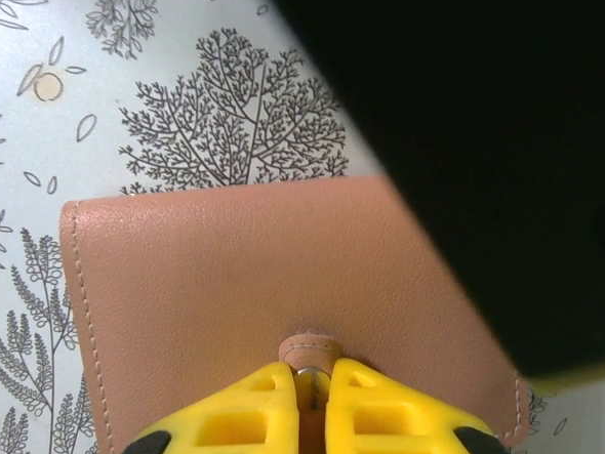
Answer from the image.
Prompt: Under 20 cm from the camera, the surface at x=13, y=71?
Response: Yes.

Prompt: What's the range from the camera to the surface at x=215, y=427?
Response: 6.9 cm.

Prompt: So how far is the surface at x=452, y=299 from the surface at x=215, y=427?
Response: 6.2 cm.

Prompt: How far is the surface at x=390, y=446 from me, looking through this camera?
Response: 5.8 cm.

